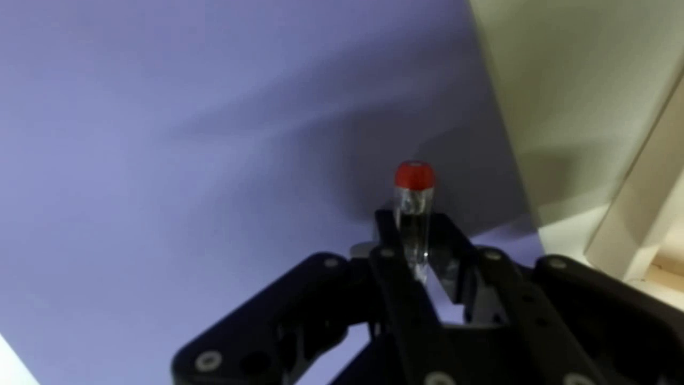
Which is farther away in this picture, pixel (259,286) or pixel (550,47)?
pixel (259,286)
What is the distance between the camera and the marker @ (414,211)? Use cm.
14.9
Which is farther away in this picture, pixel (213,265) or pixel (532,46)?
pixel (213,265)
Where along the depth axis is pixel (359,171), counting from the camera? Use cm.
16.9
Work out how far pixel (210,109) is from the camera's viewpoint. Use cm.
16.3
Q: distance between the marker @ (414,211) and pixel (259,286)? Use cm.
8.5
